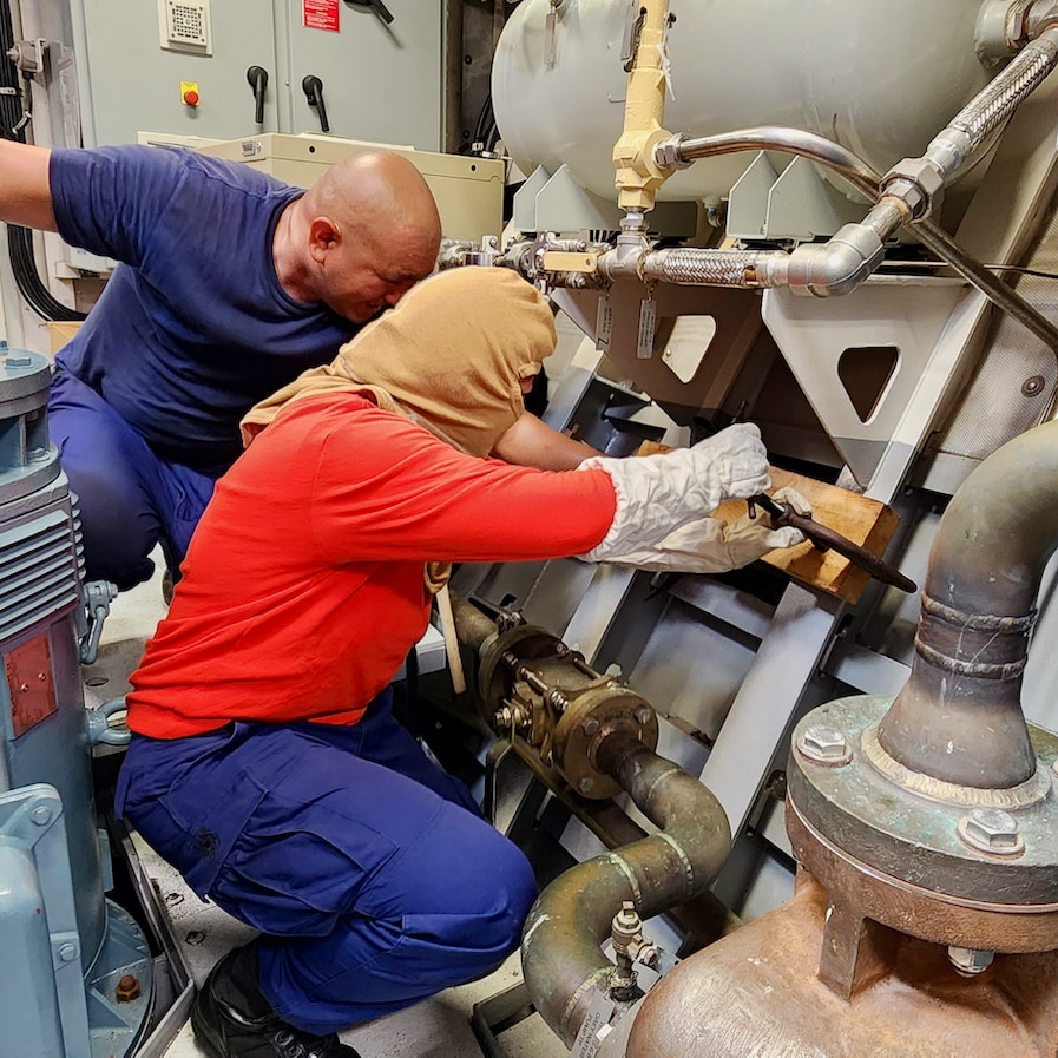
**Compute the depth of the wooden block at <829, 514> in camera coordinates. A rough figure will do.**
132 centimeters or so.

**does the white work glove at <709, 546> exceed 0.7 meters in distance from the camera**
Yep

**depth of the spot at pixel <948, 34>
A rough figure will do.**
Depth: 125 centimeters.

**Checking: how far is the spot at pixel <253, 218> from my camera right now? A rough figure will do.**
163 centimeters.

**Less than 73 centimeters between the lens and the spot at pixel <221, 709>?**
Nope

